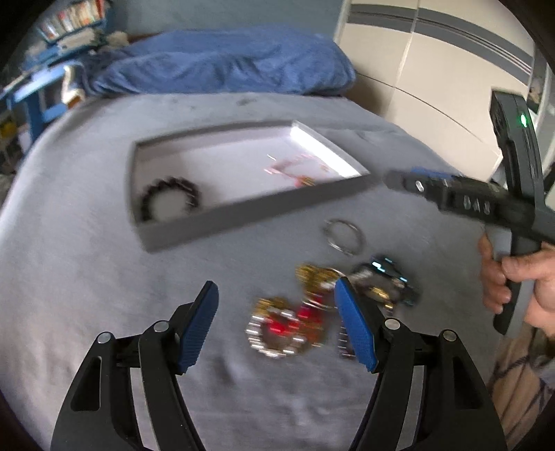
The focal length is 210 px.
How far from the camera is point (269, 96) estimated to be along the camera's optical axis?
0.683m

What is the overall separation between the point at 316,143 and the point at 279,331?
1.022 ft

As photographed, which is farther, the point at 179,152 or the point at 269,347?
the point at 179,152

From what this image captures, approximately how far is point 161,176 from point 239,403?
0.268 m

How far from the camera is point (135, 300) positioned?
0.452 ft

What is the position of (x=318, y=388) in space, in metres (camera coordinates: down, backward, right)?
(0.111, -0.118, 0.028)

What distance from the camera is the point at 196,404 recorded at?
0.318 feet

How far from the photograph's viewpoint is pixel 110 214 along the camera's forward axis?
18.9 centimetres

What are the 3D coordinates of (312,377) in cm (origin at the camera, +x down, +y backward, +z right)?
(10.5, -12.3, 2.5)

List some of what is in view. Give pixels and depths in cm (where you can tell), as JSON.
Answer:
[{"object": "box lid", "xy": [242, 215], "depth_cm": 20.2}, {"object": "cream wardrobe", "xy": [433, 80]}]

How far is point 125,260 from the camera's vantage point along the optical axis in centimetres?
15.9

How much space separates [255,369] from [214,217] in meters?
0.128

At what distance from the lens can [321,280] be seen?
182 mm

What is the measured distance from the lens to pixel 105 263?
15.0 cm

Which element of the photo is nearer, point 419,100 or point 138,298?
point 138,298

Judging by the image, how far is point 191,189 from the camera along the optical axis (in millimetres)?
226

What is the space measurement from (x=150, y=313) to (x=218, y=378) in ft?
0.232

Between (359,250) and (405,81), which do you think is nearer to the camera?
(359,250)
